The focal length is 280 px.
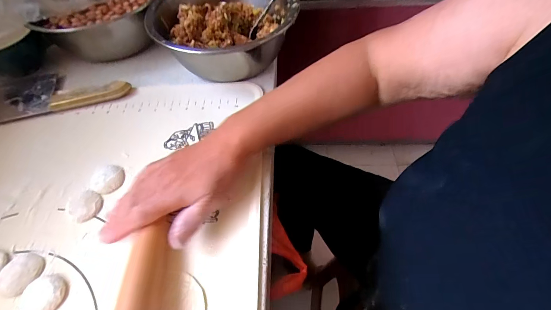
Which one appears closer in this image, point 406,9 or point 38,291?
point 38,291

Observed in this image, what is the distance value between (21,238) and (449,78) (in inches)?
18.09

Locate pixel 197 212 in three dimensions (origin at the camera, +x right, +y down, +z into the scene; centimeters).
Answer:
(-7.5, 5.6, 27.2)

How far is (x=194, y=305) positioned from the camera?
25.7 cm

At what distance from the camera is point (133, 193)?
0.296 m

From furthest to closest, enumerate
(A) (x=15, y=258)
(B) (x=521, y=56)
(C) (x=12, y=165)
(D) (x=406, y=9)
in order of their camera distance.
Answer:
(D) (x=406, y=9) > (C) (x=12, y=165) > (A) (x=15, y=258) > (B) (x=521, y=56)

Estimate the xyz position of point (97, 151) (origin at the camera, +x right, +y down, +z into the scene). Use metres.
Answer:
(-0.234, -0.004, 0.371)

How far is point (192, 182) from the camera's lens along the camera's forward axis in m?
0.276

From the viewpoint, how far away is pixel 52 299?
263mm

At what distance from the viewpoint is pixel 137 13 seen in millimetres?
435

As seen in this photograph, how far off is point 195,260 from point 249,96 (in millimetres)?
242

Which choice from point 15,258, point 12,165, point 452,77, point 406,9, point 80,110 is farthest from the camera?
point 406,9

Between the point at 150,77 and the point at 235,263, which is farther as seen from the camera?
the point at 150,77

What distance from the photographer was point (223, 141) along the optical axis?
0.290 meters

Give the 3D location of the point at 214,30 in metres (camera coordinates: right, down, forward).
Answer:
(-0.094, -0.191, 0.435)

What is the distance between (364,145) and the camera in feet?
4.623

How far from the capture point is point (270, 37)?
361mm

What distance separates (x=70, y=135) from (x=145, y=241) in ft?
0.762

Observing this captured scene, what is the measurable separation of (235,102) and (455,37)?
27.5 centimetres

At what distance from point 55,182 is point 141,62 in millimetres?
235

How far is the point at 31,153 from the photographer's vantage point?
0.371 m

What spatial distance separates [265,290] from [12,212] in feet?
0.992

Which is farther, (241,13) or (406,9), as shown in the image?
(406,9)
